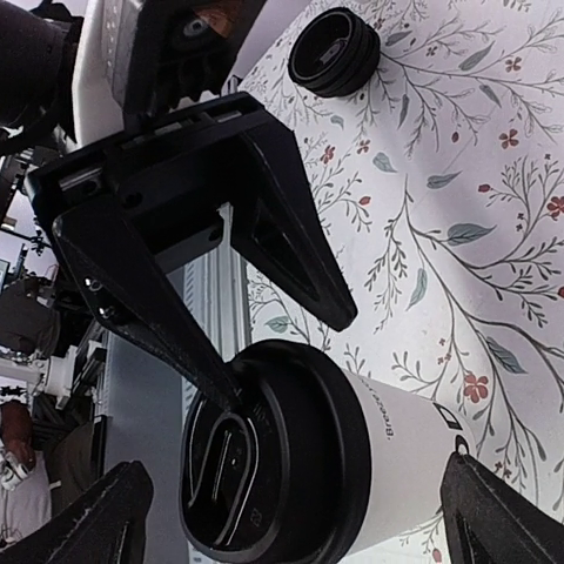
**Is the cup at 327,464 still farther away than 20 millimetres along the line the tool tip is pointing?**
no

